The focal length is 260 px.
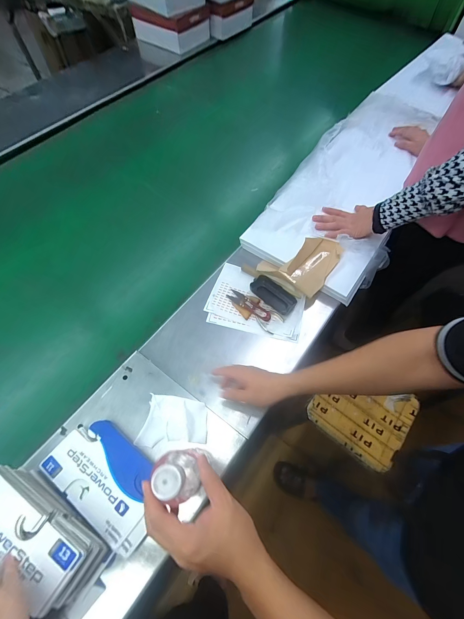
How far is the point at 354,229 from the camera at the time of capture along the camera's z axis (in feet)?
2.177

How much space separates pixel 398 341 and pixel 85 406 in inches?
22.04

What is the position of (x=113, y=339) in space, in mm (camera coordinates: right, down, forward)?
(-262, 72, 594)

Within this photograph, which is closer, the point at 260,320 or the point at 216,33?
the point at 260,320

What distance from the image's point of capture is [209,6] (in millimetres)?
1297

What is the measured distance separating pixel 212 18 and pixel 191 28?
5.56 inches

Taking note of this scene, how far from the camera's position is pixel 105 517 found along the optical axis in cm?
39.2

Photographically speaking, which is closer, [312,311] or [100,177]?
[312,311]

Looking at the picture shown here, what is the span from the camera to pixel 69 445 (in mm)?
446

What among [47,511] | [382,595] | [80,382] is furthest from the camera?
[382,595]

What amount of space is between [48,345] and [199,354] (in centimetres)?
33.5

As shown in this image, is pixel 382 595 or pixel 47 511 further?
pixel 382 595

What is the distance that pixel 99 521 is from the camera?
38.9cm

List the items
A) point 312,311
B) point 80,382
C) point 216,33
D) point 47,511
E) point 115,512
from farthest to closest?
point 216,33
point 312,311
point 80,382
point 115,512
point 47,511

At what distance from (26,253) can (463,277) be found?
211.5cm

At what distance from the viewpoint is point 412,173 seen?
0.673m

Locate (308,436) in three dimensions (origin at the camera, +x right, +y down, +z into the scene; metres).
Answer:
(0.331, 0.556, 1.087)

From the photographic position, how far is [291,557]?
0.923 m

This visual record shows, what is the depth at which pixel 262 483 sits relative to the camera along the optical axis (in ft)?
3.440

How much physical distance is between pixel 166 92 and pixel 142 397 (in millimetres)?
1197

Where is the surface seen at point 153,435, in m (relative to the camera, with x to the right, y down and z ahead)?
(-0.146, 0.240, 0.481)

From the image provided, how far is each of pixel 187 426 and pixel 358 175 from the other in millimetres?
877

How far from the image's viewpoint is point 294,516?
97.0 centimetres
